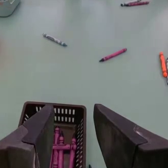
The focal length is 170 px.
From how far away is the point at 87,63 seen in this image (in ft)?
1.544

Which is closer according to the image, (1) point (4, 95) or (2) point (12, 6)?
(1) point (4, 95)

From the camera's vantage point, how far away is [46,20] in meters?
0.585

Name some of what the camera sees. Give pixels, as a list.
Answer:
- black bin (57, 117)

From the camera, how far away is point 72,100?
15.26 inches

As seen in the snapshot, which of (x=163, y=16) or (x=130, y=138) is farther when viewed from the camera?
(x=163, y=16)

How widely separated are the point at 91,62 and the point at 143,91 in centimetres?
15.4

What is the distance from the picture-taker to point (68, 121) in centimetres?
32.6

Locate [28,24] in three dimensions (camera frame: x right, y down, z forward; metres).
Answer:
(-0.197, -0.212, 0.563)

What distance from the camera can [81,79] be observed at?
17.04 inches

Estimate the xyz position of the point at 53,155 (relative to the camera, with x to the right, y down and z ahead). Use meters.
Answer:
(-0.055, 0.128, 0.290)

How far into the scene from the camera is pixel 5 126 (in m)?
0.327

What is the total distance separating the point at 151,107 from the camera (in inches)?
15.74

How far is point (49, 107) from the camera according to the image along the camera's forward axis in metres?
0.097

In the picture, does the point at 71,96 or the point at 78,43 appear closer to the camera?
the point at 71,96

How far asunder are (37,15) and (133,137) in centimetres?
63.6

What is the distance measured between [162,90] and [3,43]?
0.469 m

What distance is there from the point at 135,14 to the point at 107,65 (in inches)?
11.83
